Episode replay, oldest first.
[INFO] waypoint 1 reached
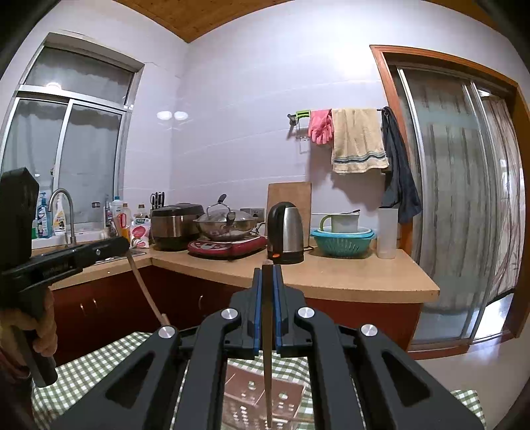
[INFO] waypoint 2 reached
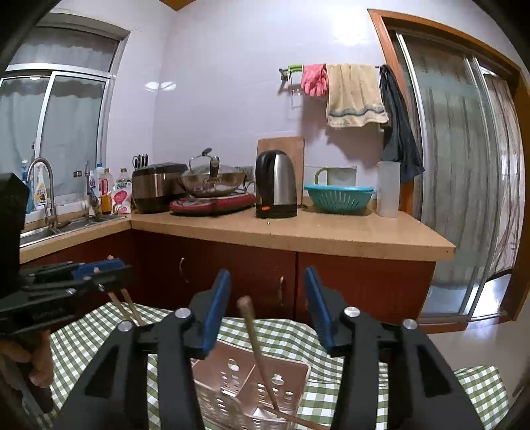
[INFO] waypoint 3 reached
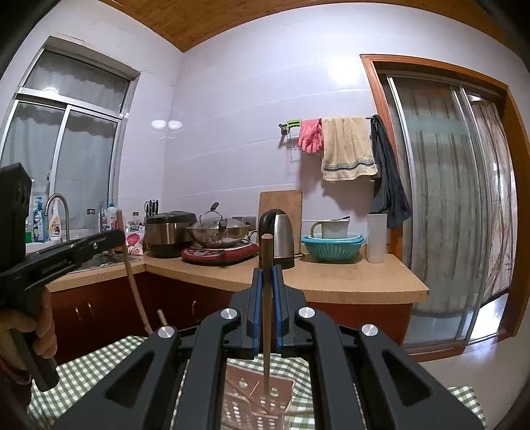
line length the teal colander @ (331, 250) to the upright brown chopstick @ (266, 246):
75.0 centimeters
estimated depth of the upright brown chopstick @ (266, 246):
11.4 centimeters
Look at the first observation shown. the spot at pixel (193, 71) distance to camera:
144.9 centimeters
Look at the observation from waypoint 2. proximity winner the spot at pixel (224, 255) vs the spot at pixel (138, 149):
The spot at pixel (224, 255)
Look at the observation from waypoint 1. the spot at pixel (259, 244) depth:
97.7 centimeters
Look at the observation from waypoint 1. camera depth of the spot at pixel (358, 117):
86.1 centimeters
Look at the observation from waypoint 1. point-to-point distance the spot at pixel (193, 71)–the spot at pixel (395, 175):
191.8 centimeters
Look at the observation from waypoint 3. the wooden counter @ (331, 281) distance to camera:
60.0 centimeters
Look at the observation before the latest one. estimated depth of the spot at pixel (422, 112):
74.2 centimeters
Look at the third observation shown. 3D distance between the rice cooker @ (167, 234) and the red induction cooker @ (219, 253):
34.5 centimeters
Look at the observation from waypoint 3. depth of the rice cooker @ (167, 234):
97.6 centimeters
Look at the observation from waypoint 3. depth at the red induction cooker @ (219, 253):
85.2 centimeters
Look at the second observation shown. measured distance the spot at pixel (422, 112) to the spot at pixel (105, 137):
199.9 centimeters
